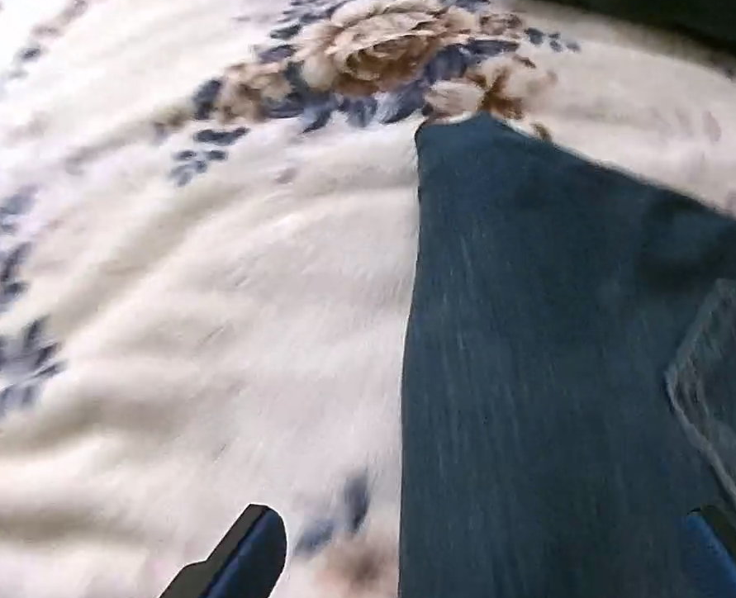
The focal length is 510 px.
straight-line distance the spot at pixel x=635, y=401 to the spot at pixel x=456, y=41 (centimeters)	24.8
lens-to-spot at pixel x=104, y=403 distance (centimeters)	21.5
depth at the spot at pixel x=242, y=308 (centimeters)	22.8
